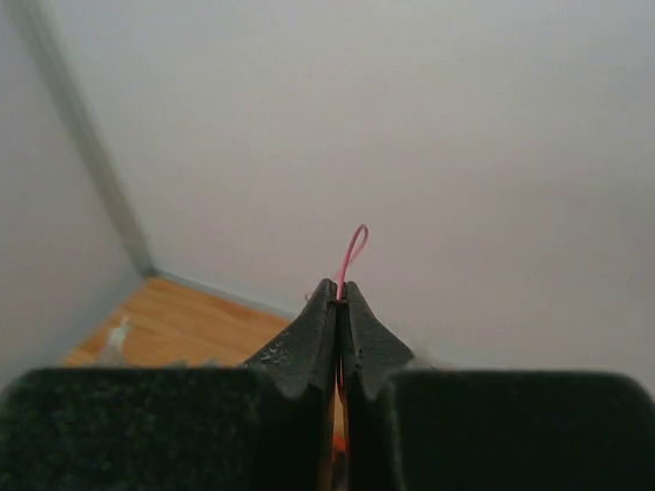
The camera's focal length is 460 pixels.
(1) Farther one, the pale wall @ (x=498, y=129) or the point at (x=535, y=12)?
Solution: The pale wall @ (x=498, y=129) sits farther back.
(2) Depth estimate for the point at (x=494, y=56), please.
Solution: Maybe 46.6 centimetres.
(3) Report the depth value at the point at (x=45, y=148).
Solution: Approximately 81.6 centimetres.
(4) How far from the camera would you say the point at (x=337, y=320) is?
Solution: Its depth is about 11.0 centimetres.
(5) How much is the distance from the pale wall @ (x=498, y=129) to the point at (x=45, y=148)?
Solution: Straight line: 76.2 centimetres.
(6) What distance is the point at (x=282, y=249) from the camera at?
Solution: I'd estimate 82.2 centimetres.
